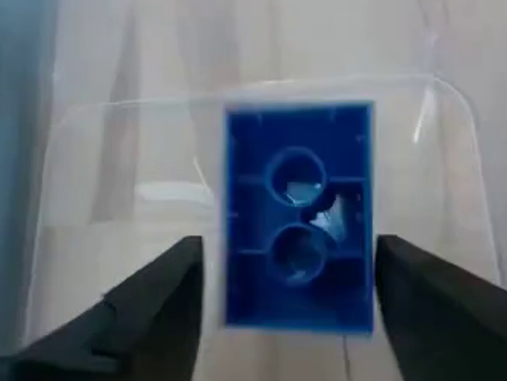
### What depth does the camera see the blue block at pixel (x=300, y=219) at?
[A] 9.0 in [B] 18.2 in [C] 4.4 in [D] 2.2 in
[C] 4.4 in

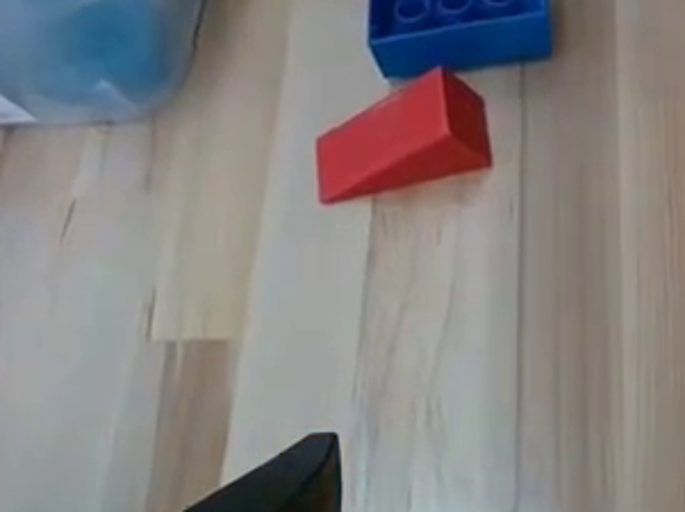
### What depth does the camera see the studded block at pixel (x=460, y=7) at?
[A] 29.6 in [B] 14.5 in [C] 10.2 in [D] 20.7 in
[C] 10.2 in

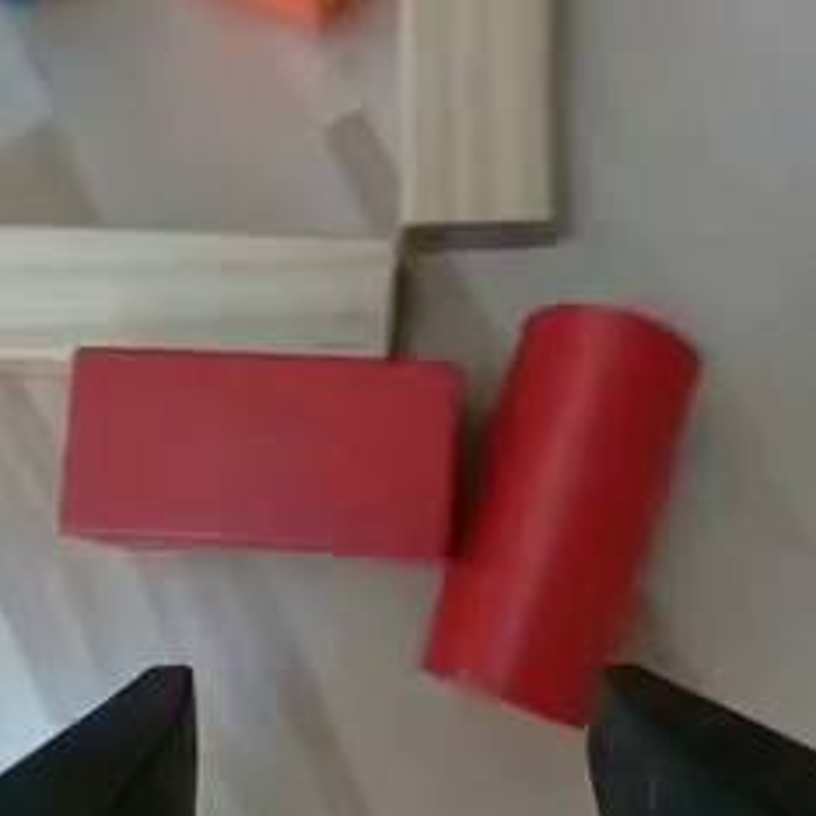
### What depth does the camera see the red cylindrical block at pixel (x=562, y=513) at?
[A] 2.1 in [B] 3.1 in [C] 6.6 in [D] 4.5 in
[C] 6.6 in

